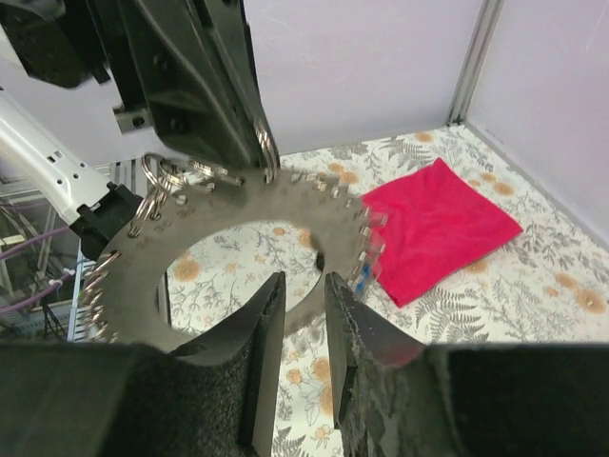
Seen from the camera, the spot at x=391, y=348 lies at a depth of 7.4 cm.
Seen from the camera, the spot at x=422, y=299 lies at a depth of 54.5 cm.
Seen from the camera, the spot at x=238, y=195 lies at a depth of 14.5 cm.
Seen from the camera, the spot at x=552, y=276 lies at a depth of 57.8 cm.
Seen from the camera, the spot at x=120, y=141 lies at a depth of 73.5 cm.
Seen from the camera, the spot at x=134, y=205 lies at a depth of 47.2 cm.
